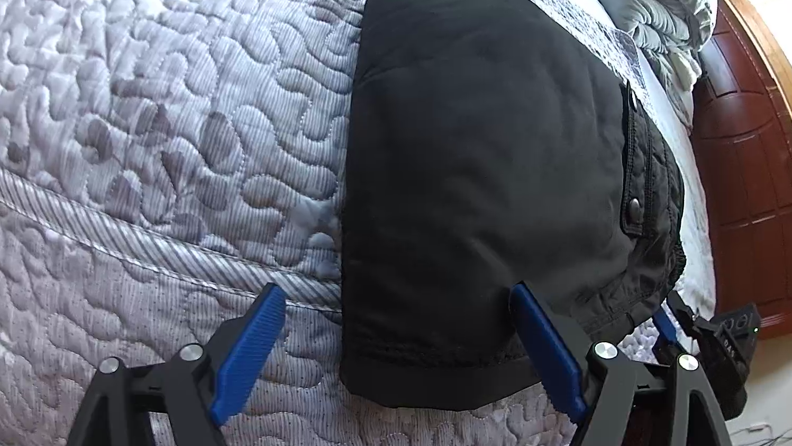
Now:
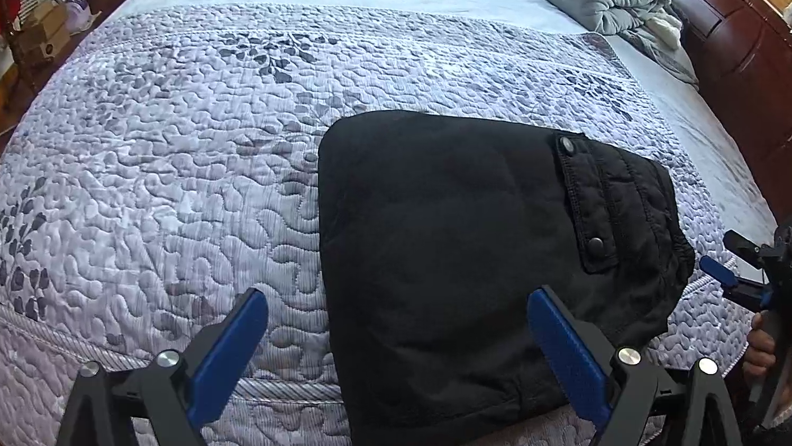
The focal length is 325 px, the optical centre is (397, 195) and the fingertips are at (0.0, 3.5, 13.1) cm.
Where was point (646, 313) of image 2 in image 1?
[647, 296]
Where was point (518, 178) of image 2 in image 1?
[597, 104]
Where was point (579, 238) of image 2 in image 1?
[625, 192]
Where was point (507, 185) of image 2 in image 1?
[589, 105]
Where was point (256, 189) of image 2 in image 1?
[279, 0]
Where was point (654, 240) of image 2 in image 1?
[669, 230]
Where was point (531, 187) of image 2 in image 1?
[604, 119]
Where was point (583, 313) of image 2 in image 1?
[616, 270]
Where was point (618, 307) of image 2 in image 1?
[630, 280]
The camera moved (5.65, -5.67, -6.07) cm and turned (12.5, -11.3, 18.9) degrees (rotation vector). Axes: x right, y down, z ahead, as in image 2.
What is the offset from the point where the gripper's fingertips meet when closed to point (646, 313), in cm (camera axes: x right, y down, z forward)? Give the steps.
In image 1: (647, 296)
Lens distortion: too large to triangulate
Estimated depth ≈ 20.4 cm
Right of the camera ≈ 21.2 cm
Down from the camera ≈ 10.1 cm
From the fingertips = (right, down, depth) − fingertips = (21.2, 10.1, 20.4) − (0.0, 3.5, 13.1) = (21.2, 6.6, 7.3) cm
Between the fingers? no
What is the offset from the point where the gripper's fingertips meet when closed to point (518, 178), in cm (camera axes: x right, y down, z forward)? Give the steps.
In image 1: (597, 104)
Lens distortion: too large to triangulate
Estimated depth ≈ 22.9 cm
Right of the camera ≈ 8.9 cm
Down from the camera ≈ -1.3 cm
From the fingertips = (right, down, depth) − fingertips = (8.9, -1.3, 22.9) − (0.0, 3.5, 13.1) = (8.9, -4.8, 9.8) cm
Between the fingers? no
